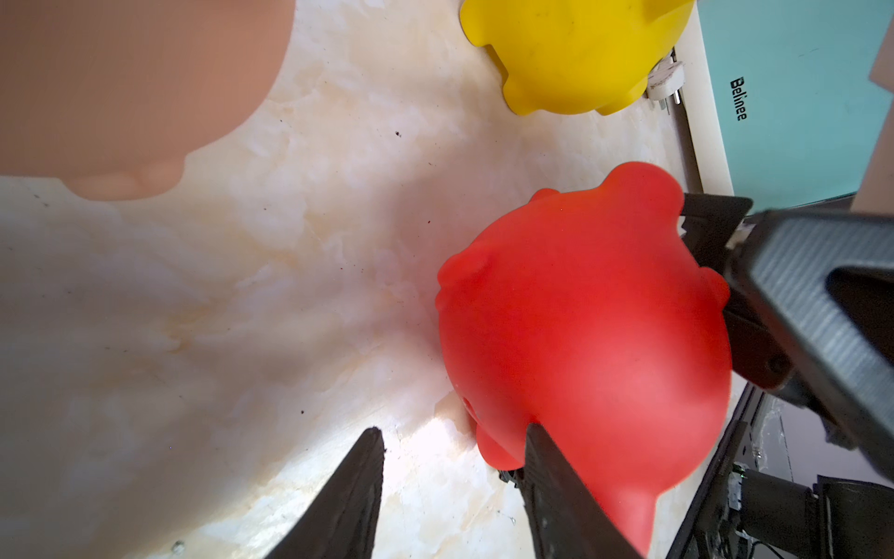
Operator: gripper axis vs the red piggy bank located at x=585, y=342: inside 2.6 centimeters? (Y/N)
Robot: N.
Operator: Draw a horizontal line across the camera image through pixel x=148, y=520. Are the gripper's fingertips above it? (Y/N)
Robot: Y.
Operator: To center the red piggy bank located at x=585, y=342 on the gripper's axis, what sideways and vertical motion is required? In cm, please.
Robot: It's 3.9 centimeters to the right and 2.8 centimeters up.
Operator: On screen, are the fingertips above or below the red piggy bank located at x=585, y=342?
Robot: In the photo, the fingertips are below the red piggy bank located at x=585, y=342.
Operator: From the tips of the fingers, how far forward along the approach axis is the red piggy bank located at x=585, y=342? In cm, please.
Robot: 1.0 centimeters in the pointing direction.
